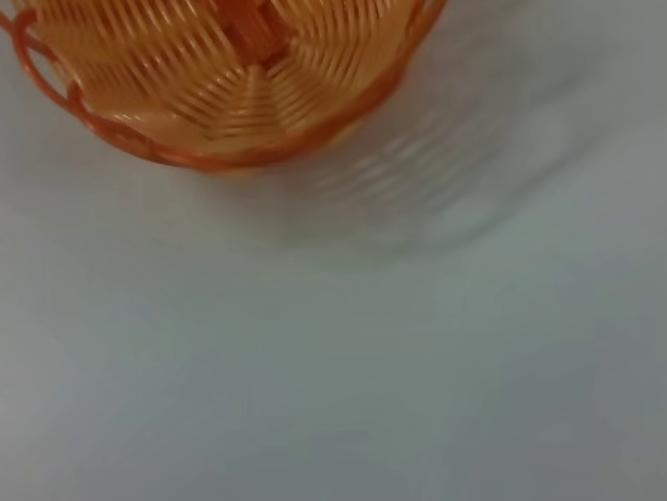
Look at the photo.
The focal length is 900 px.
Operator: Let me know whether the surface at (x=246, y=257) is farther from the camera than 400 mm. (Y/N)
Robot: N
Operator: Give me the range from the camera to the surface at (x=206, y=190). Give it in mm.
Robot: 270 mm.
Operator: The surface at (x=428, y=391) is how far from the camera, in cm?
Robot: The surface at (x=428, y=391) sits about 23.8 cm away.
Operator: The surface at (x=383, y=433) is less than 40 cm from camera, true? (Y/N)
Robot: Y
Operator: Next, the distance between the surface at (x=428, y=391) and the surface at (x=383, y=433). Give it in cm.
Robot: 1.6 cm or so.
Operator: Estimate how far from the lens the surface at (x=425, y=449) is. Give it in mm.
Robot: The surface at (x=425, y=449) sits about 233 mm away.
